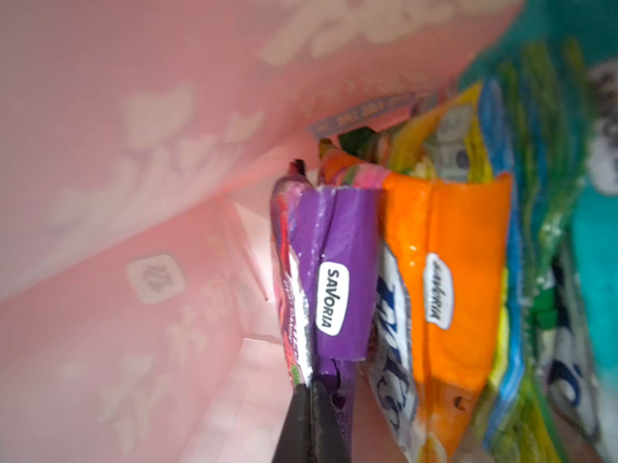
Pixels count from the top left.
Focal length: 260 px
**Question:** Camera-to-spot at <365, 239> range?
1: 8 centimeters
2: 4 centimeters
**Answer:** 1

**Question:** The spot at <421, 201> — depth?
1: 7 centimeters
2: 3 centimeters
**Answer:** 1

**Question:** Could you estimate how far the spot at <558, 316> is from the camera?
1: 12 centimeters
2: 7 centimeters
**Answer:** 2

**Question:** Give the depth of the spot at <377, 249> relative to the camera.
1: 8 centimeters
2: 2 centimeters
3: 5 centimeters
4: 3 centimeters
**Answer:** 1

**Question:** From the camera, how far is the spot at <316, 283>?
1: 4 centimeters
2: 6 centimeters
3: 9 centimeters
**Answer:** 3

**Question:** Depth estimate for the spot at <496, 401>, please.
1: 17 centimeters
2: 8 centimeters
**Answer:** 2

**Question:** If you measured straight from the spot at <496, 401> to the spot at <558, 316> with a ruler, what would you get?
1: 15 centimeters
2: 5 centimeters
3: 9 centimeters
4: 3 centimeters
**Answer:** 4

